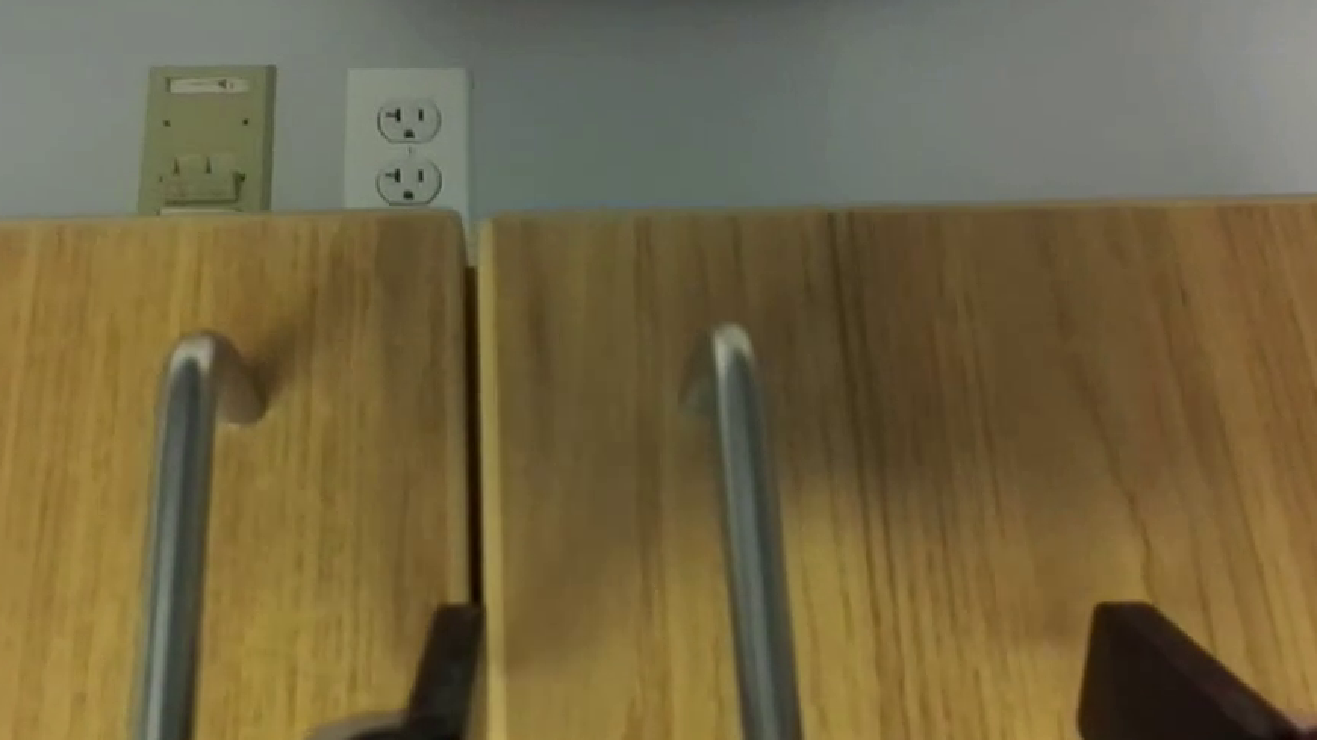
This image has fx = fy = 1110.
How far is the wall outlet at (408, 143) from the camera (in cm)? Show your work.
True size ≈ 6.8 cm
Edges: (345, 141), (468, 145)
Apparent size = √((468 − 345)² + (145 − 141)²) = 123 px
Depth = focal length × true size / apparent size = 1110 × 6.8 / 123 = 61.4 cm
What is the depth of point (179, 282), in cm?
18.8
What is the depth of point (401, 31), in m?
0.64
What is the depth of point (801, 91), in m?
0.63
